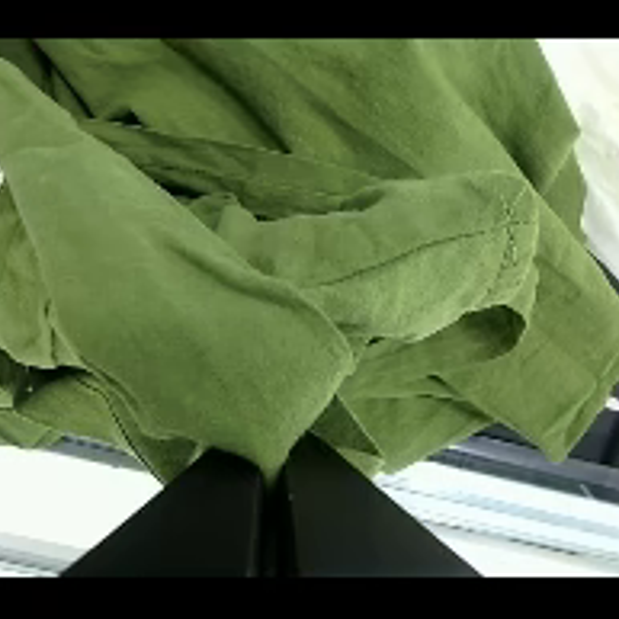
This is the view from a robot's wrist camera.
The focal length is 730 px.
Input: Say which is more distant from the camera: the point at (x=582, y=181) or the point at (x=306, y=181).
[a] the point at (x=306, y=181)
[b] the point at (x=582, y=181)
Output: [b]
Input: What is the distance between the camera and the point at (x=489, y=367)?
[a] 4.8 inches
[b] 7.0 inches
[c] 10.2 inches
[d] 15.0 inches
Output: [d]
Input: From the camera, how far is the point at (x=280, y=117)?
[a] 12.8 inches
[b] 8.6 inches
Output: [a]
Input: Give an estimate of the distance between the point at (x=489, y=450) and the point at (x=341, y=136).
[a] 9.3 inches
[b] 4.6 inches
Output: [a]
Input: If I'm looking through this camera, how far away is the point at (x=559, y=258)?
[a] 13.8 inches
[b] 6.9 inches
Output: [a]
Input: Who's closer to the camera, the point at (x=341, y=136) or the point at (x=489, y=450)?
[a] the point at (x=489, y=450)
[b] the point at (x=341, y=136)
Output: [b]
